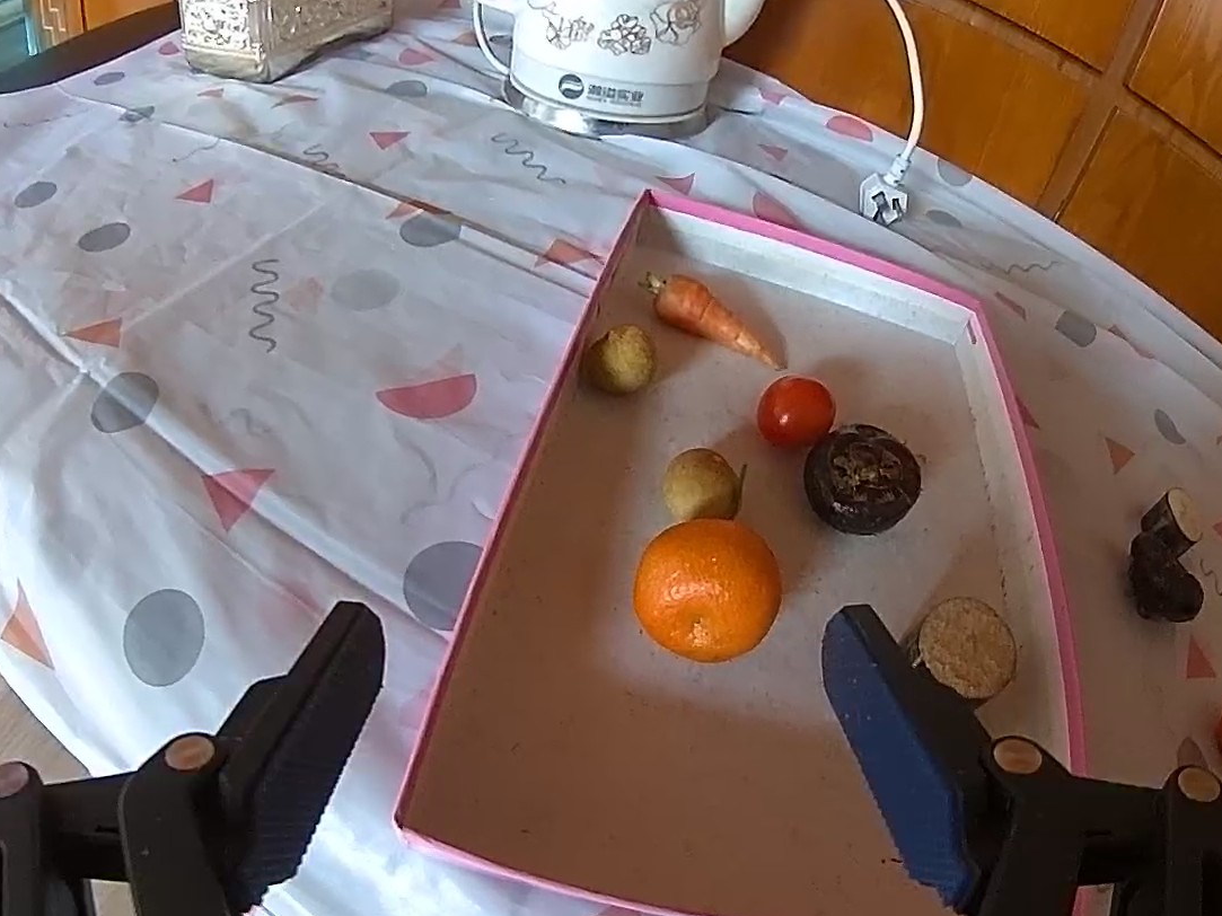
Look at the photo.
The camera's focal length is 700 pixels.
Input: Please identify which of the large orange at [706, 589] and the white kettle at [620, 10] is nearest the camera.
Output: large orange
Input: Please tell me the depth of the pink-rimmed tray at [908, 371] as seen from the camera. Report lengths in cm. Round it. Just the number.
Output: 31
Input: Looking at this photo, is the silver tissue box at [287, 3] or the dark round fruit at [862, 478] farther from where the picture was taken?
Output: silver tissue box
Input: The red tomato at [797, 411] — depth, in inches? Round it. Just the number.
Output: 10
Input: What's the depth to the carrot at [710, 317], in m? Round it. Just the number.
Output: 0.29
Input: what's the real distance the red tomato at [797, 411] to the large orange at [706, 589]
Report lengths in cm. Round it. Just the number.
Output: 10
